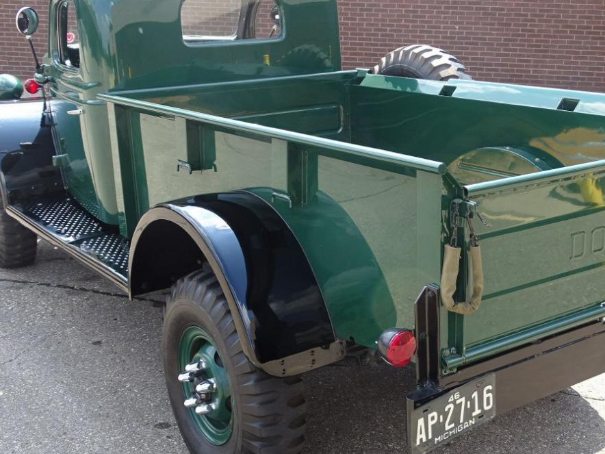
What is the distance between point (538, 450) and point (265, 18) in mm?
2835

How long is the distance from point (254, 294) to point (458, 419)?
76 centimetres

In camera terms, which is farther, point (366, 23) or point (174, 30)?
point (366, 23)

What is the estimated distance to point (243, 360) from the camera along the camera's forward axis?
264 cm

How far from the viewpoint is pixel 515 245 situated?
7.70 feet

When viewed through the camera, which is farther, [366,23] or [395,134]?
[366,23]

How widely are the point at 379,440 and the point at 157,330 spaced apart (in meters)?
1.61

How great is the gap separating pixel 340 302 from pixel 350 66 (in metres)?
9.68

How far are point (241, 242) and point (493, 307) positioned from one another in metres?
0.88

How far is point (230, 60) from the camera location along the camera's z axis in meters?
4.30

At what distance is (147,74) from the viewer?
4.07 meters

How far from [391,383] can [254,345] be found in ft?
4.66

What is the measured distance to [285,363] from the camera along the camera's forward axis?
256 centimetres

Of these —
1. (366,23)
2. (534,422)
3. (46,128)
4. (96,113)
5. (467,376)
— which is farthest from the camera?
(366,23)

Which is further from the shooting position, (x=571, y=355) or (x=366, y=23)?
(x=366, y=23)

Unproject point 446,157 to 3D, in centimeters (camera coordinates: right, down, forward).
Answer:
(77, -37, 420)

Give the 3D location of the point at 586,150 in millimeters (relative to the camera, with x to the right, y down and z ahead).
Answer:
(1309, -350, 3566)

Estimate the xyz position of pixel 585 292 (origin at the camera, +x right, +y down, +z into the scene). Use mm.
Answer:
(932, 217, 2556)

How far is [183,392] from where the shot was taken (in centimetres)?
310

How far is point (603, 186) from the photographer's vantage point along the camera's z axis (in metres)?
2.49

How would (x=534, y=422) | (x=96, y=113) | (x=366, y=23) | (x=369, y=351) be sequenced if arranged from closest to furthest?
(x=369, y=351) → (x=534, y=422) → (x=96, y=113) → (x=366, y=23)

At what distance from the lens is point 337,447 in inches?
128

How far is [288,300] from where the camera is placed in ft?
8.51
